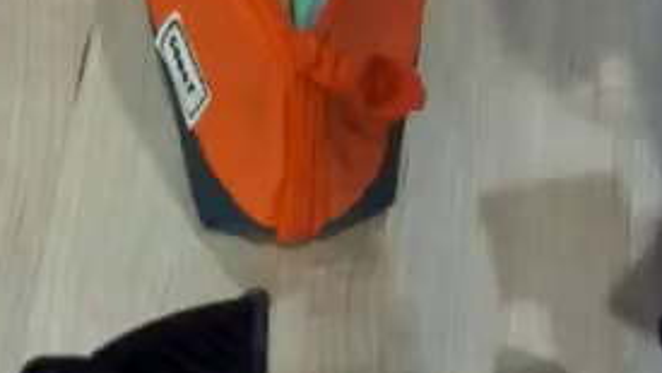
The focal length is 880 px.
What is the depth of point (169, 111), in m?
0.356
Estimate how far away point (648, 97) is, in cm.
36.4
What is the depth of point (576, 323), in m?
0.340
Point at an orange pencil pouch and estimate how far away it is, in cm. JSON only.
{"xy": [294, 97], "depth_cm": 26.8}
